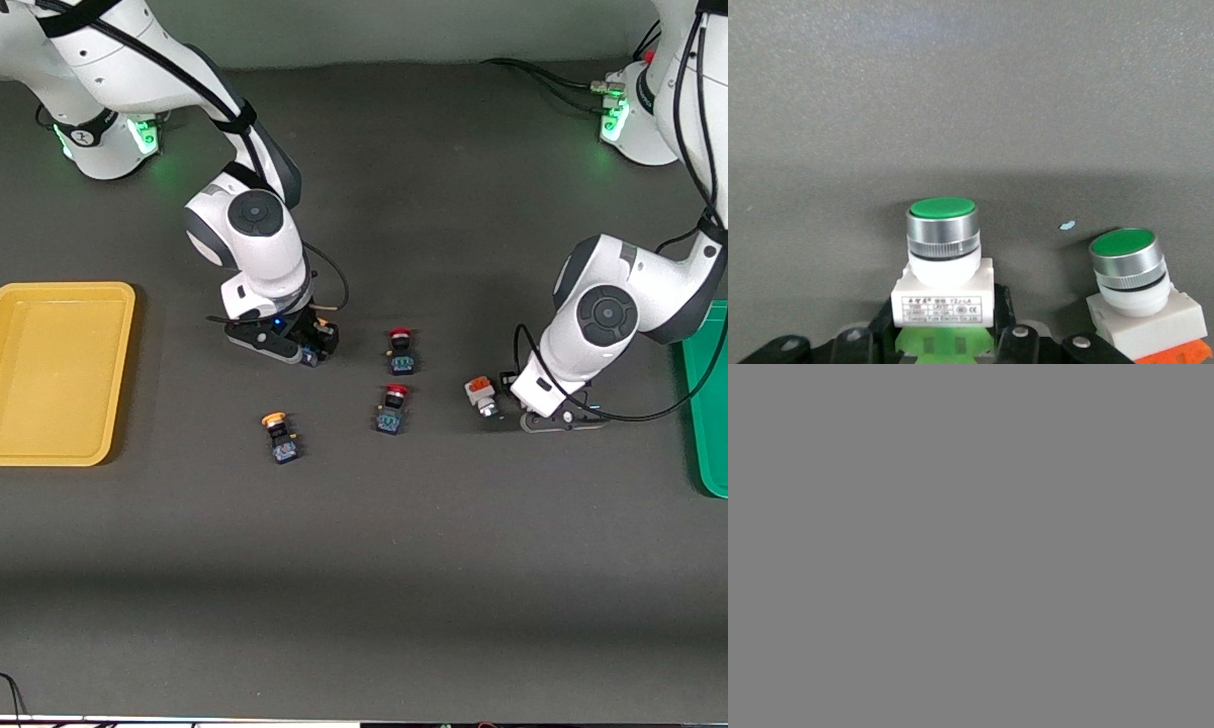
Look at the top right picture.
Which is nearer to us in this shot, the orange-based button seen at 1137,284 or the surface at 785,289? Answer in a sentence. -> The orange-based button seen at 1137,284 sits closer.
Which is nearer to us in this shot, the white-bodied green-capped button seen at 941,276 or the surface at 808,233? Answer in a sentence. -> The white-bodied green-capped button seen at 941,276 sits closer.
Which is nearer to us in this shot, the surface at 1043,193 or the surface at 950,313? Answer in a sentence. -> The surface at 950,313 sits closer.
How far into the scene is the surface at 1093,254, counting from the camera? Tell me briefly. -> Roughly 14.0 cm.
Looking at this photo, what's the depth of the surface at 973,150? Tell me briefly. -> About 14.6 cm.
